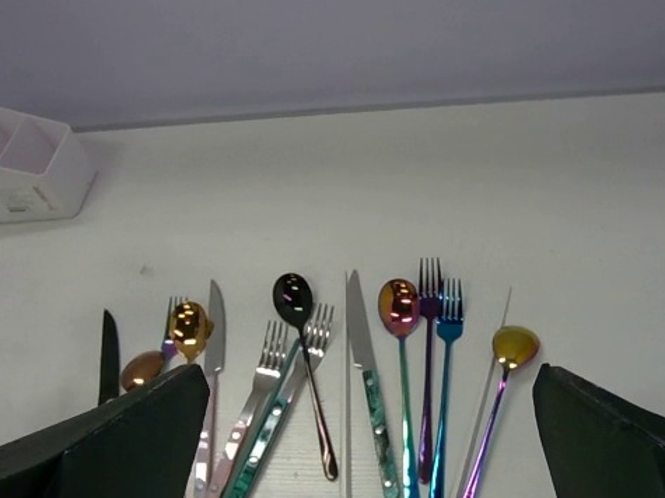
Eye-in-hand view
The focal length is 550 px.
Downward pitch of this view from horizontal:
48 degrees
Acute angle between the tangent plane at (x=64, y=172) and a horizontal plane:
88 degrees
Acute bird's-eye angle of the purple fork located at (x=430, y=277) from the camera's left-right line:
85 degrees
